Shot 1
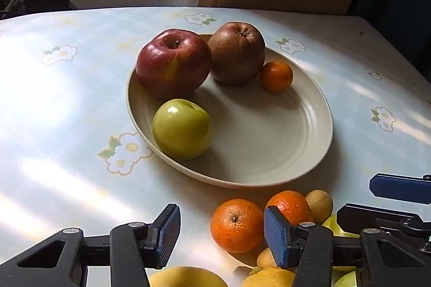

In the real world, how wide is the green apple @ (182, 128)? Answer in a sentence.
The green apple @ (182, 128) is roughly 4.5 cm across.
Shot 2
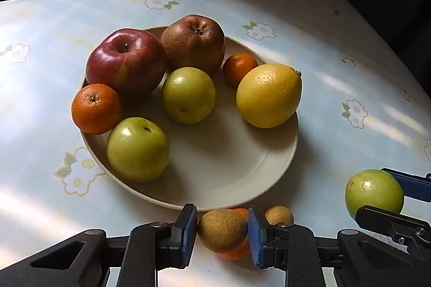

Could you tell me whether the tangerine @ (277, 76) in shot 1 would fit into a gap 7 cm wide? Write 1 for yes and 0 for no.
1
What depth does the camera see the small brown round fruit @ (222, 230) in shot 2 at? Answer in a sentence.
The camera's distance to the small brown round fruit @ (222, 230) in shot 2 comes out to 13.1 cm.
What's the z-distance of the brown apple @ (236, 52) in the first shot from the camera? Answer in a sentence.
Relative to the camera, the brown apple @ (236, 52) in the first shot sits at a depth of 27.5 cm.
